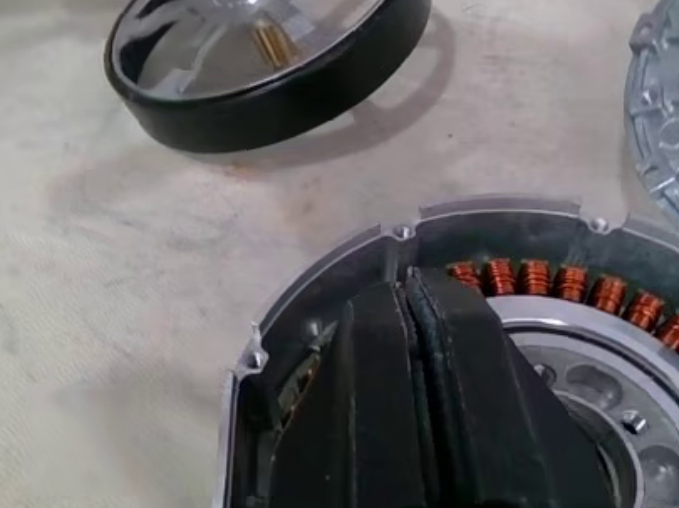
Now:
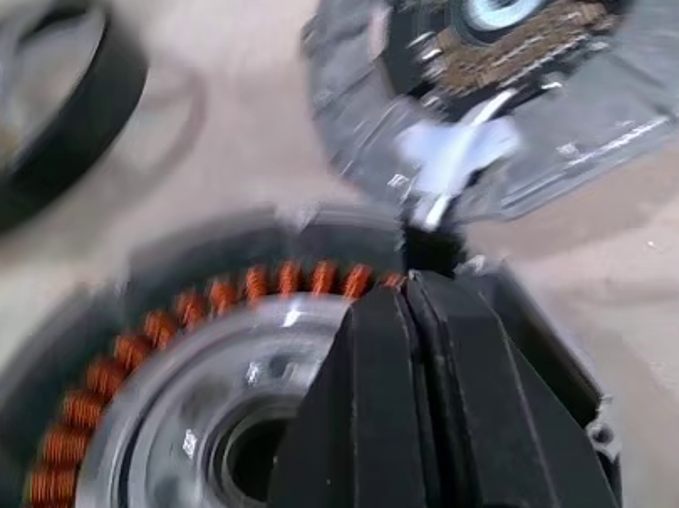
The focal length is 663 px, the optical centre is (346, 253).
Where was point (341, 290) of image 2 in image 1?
[626, 316]
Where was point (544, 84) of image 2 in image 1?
out of view
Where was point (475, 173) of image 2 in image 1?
out of view
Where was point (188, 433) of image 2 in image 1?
hidden
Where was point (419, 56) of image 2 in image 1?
out of view
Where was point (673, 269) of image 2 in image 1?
out of view
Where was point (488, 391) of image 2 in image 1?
on the gripper
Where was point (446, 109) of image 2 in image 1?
out of view
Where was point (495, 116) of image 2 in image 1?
out of view
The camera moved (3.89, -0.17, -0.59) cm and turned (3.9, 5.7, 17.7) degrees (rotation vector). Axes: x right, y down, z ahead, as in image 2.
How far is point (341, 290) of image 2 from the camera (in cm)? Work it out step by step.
Match in image 1: (626, 316)
Lens distortion: small
Corrected for the turn = (626, 316) rotated by (-3.9, -5.7, -17.7) degrees = (565, 282)
Disparity in x = 565 − 341 = 224 px
Pixels from centre = 565 − 346 = 219 px
Depth = (focal length × move right − pixels from centre × move ahead) ÷ disparity = (663 × 3.89 − 219 × (-0.59)) ÷ 224 = (2579.07 − (-129.21)) ÷ 224 = 2708.28 ÷ 224 = 12.1 cm
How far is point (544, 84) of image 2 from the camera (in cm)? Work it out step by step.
Match in image 1: out of view, so can't triangulate
Estimated depth ≈ 11.0 cm
